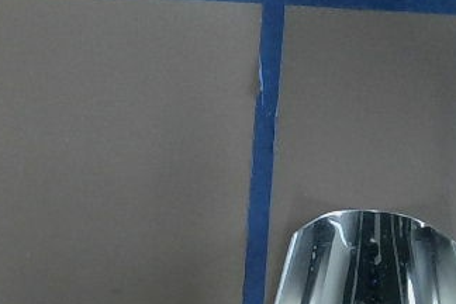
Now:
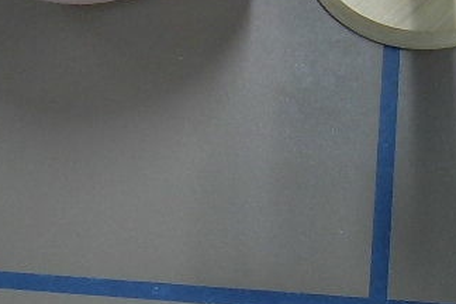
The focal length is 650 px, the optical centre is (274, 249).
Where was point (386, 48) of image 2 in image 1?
out of view
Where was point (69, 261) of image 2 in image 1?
out of view
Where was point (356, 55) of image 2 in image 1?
out of view
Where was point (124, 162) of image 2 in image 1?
out of view
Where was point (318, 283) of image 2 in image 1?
out of view
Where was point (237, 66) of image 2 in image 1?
out of view
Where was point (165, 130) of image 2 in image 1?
out of view
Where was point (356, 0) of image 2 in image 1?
out of view
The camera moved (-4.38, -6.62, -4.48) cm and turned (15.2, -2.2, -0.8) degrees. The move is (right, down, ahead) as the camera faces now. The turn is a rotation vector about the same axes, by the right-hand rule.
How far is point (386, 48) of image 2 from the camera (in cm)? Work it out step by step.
In image 1: out of view, so can't triangulate
Estimated depth: about 39.1 cm
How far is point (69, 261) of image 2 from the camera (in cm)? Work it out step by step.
In image 1: out of view, so can't triangulate
Estimated depth: about 37.3 cm
